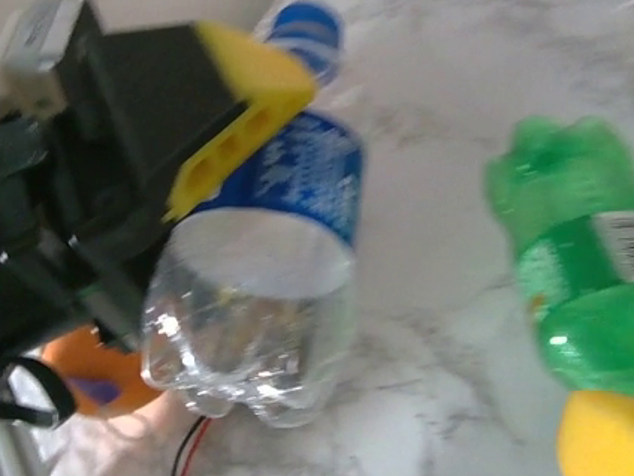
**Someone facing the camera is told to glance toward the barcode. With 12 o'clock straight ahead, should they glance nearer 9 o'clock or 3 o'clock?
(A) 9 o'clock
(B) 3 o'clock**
A

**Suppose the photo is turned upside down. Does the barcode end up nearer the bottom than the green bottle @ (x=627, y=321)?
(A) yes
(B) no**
A

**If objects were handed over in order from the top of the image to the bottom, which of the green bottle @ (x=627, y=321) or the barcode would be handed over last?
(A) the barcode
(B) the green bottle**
B

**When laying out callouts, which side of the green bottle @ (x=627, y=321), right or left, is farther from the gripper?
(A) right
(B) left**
A

